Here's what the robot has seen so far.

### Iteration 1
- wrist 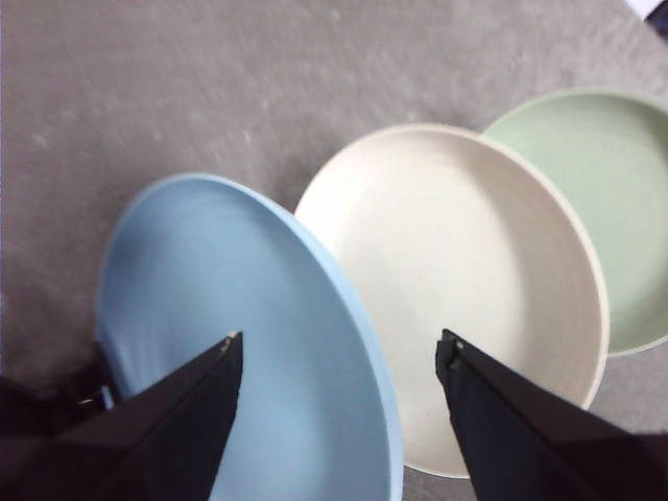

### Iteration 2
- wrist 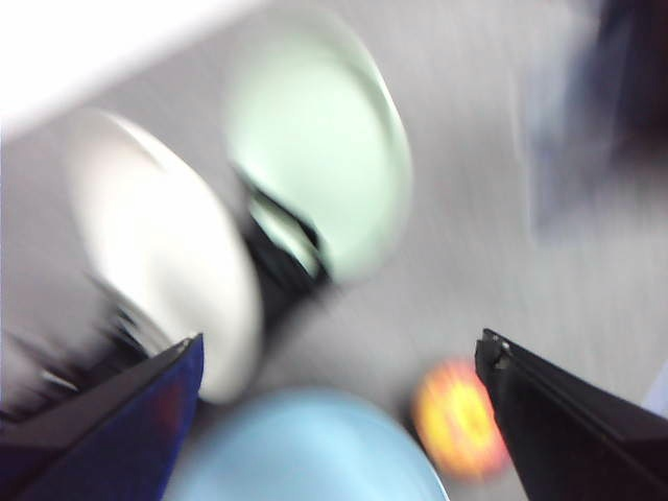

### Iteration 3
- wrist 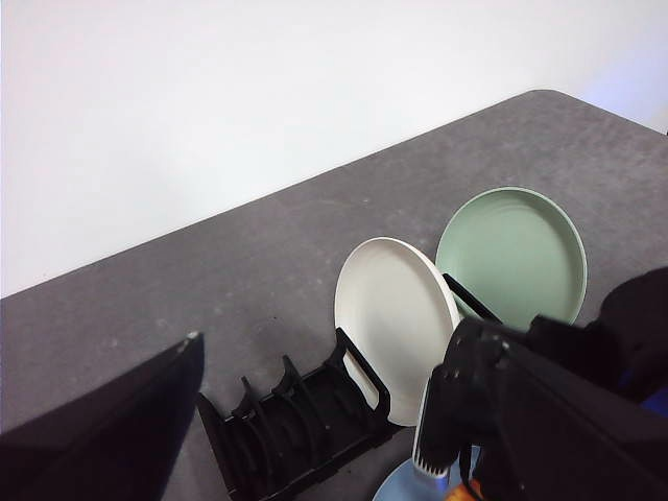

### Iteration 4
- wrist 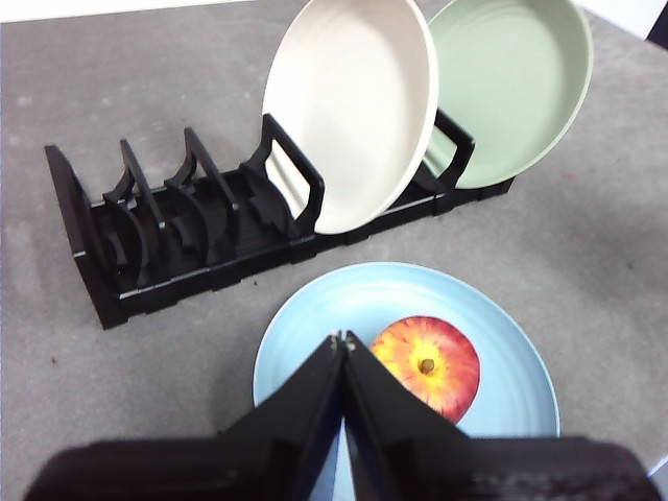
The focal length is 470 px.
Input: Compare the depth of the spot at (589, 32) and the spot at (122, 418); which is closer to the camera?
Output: the spot at (122, 418)
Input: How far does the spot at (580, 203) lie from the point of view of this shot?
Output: 51 cm
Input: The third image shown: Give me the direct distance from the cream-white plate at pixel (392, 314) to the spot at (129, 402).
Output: 46 cm
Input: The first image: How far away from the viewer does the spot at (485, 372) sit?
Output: 10 cm
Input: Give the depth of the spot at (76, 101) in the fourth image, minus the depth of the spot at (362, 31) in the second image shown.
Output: -17 cm
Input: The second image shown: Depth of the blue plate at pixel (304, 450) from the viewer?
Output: 38 cm
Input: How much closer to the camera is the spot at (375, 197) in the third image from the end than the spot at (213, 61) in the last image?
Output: 19 cm
